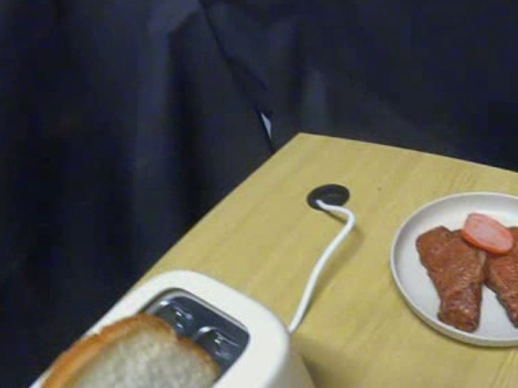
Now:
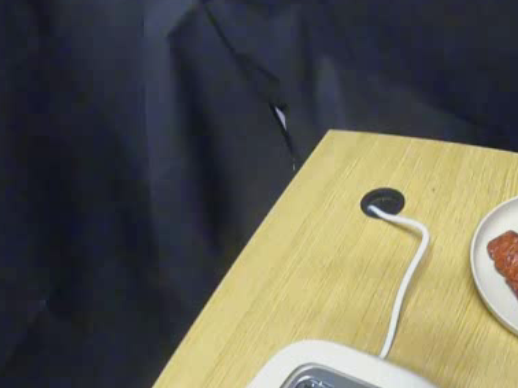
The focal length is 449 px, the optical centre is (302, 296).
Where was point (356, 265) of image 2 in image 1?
[288, 248]
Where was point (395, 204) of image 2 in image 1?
[339, 199]
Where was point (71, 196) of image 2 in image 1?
[58, 173]
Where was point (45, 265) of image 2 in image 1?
[23, 233]
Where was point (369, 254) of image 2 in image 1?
[302, 239]
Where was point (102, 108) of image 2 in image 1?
[99, 95]
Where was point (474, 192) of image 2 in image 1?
[419, 193]
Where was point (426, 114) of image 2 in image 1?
[403, 127]
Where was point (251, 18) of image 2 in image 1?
[250, 24]
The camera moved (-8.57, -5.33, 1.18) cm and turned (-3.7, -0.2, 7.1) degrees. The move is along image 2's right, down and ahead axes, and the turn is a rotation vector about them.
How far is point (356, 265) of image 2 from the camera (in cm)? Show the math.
In image 1: (288, 248)
Lens distortion: too large to triangulate
Estimated depth ~ 50.2 cm
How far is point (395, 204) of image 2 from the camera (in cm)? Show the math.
In image 1: (339, 199)
Lens distortion: too large to triangulate
Estimated depth ~ 53.8 cm
